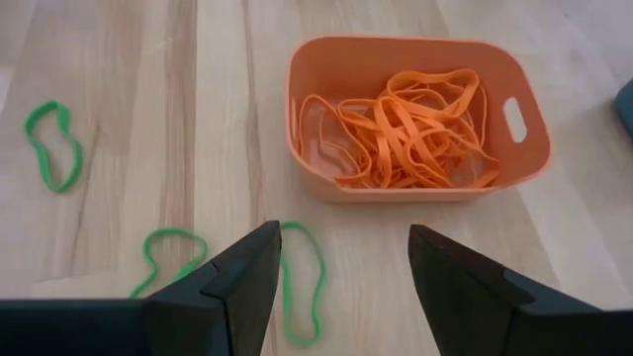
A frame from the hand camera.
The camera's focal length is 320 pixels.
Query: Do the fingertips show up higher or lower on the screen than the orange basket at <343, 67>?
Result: Lower.
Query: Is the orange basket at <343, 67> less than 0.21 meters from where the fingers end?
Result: Yes.
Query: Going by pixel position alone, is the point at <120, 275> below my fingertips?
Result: Yes.
